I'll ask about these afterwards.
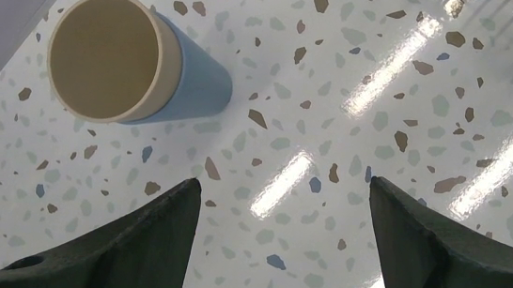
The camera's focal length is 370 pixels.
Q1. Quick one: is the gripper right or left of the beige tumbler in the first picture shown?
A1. Right

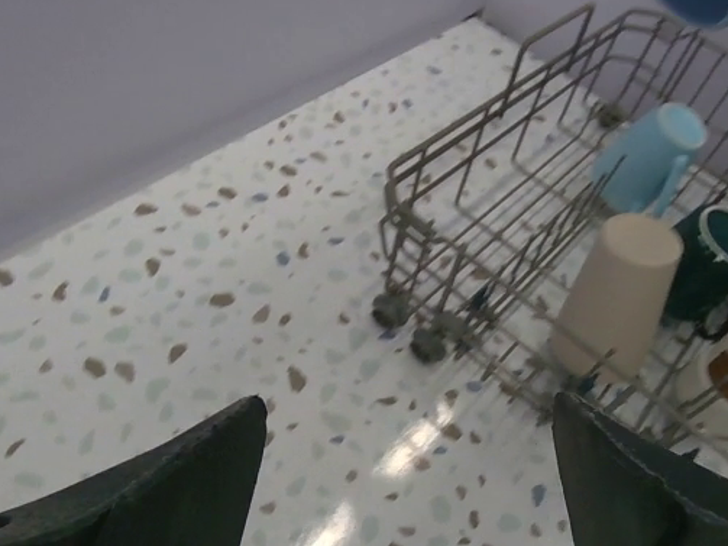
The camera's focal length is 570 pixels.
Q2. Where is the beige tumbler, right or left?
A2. Right

